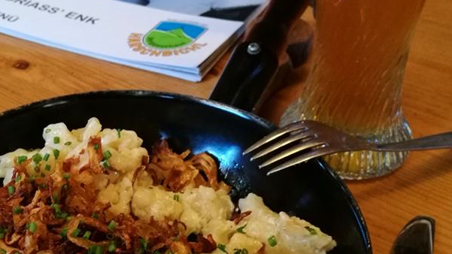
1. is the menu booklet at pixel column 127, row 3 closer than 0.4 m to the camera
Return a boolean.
false
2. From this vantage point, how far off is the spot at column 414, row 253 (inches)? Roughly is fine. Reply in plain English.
The z-distance from the camera to the spot at column 414, row 253 is 18 in.
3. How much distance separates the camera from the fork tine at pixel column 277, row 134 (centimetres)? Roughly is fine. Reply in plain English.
The fork tine at pixel column 277, row 134 lies at roughly 46 cm from the camera.
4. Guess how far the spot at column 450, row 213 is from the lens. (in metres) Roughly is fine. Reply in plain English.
The distance between the lens and the spot at column 450, row 213 is 0.49 m.
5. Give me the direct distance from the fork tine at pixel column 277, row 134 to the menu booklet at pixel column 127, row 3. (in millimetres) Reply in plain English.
The distance of the fork tine at pixel column 277, row 134 from the menu booklet at pixel column 127, row 3 is about 230 mm.
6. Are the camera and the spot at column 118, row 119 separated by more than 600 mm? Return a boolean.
false
